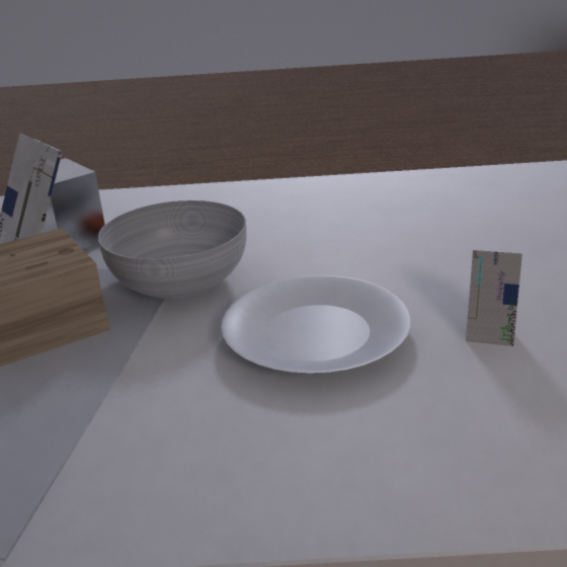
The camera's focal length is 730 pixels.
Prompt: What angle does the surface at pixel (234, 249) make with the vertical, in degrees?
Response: about 5 degrees

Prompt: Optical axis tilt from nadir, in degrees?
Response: about 62 degrees

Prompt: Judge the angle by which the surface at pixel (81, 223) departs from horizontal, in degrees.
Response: about 90 degrees

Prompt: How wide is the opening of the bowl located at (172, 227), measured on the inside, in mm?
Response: about 156mm

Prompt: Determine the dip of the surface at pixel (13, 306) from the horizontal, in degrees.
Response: about 90 degrees

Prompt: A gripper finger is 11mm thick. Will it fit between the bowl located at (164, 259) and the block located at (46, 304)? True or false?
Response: true

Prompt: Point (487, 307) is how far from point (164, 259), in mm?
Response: about 312mm

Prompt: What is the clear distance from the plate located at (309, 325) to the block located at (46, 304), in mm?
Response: about 118mm

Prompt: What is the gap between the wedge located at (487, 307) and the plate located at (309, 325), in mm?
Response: about 51mm

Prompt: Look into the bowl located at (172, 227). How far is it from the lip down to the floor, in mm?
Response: about 62mm

